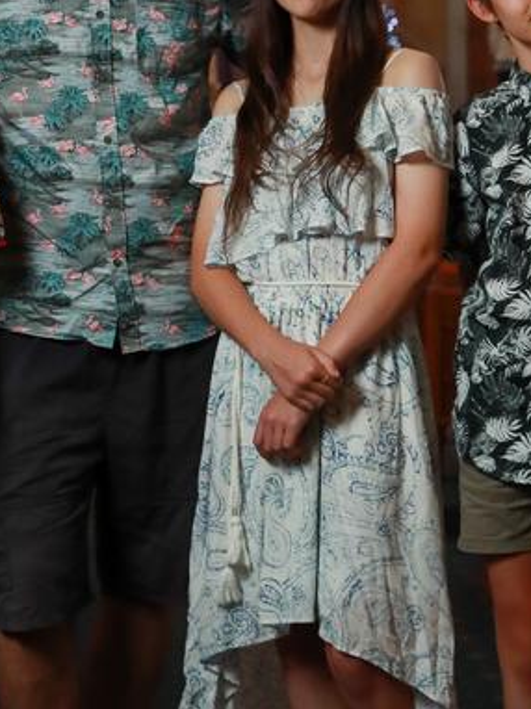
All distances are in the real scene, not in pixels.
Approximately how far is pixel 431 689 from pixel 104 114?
1.03m

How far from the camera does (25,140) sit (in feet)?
10.9

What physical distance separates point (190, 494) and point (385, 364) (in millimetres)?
452

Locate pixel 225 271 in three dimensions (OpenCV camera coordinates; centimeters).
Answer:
(-6, -13, 320)

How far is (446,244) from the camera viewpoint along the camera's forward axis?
321 cm

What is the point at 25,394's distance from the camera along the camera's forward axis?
10.8 ft

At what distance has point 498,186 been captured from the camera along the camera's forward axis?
3.11 m

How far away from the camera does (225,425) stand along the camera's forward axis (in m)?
3.22

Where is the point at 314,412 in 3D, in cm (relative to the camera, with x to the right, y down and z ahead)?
(7, 9, 314)

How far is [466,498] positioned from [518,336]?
263mm

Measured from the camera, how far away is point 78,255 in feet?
10.9

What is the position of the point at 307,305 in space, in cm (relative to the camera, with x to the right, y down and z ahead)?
(6, -7, 317)

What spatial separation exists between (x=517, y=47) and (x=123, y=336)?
0.77 meters

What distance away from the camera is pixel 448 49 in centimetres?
1673

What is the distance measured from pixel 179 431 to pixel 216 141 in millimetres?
488

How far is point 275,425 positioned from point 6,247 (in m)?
0.56

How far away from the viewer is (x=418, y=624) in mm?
3158

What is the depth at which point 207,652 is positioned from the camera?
324 centimetres
